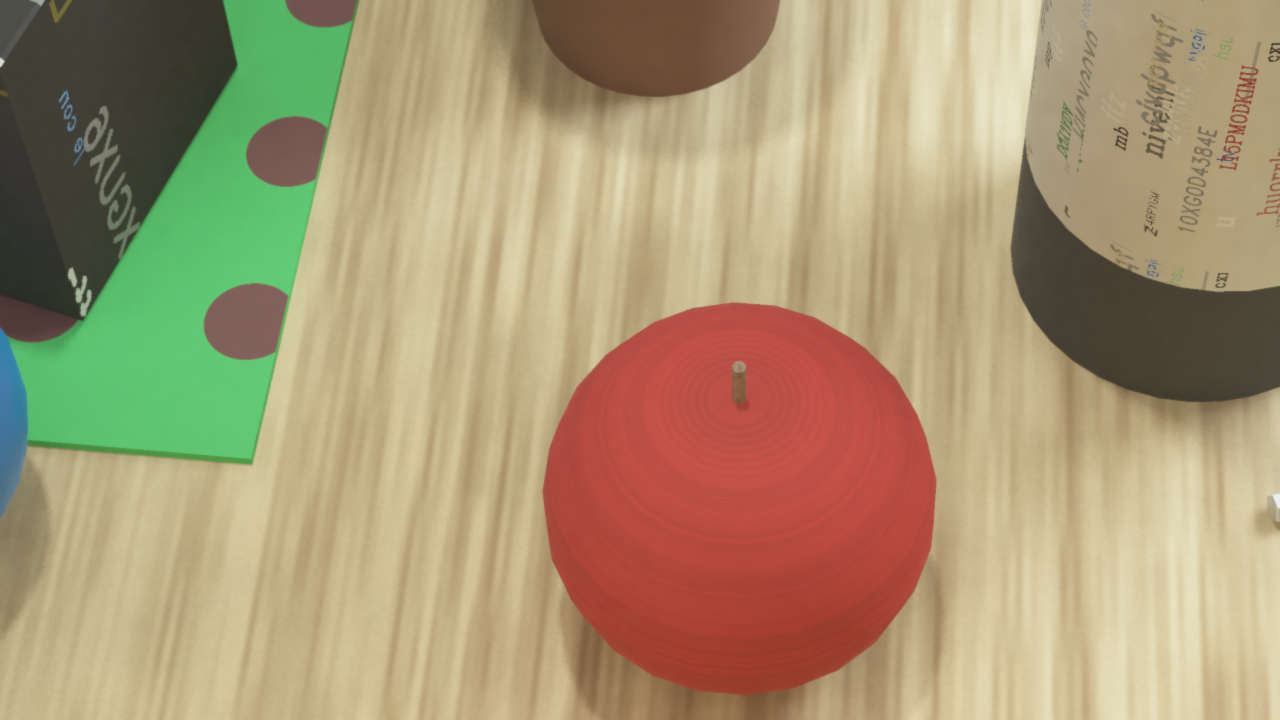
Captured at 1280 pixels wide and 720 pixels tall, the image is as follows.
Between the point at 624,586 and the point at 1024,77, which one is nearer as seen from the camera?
the point at 624,586

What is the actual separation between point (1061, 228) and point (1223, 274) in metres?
0.035

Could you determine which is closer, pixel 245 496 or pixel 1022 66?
pixel 245 496

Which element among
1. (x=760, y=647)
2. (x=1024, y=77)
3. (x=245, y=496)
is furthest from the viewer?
(x=1024, y=77)

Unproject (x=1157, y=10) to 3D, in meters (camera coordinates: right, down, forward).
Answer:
(0.092, -0.062, 0.509)

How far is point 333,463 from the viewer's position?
597 millimetres

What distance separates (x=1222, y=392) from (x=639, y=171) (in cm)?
13.8

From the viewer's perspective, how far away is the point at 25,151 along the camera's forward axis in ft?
1.863

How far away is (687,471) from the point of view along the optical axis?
1.688ft

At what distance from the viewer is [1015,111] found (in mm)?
645

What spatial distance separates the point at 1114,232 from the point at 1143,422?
5.2cm

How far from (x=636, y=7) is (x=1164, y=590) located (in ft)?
0.554

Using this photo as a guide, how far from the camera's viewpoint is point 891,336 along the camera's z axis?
0.611m

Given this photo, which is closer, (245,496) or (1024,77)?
(245,496)

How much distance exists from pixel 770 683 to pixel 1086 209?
115mm

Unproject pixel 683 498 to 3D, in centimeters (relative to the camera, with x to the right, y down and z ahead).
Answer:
(0.8, 2.5, 51.4)

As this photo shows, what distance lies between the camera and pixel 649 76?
64.3 centimetres

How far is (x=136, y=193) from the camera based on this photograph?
24.53 inches

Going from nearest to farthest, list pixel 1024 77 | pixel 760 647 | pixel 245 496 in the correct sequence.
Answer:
pixel 760 647, pixel 245 496, pixel 1024 77

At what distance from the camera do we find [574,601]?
54.1 centimetres

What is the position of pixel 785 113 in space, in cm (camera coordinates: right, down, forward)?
(3.3, -5.6, 64.7)

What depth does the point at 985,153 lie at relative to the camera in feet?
2.095

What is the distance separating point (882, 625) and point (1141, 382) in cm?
9.7
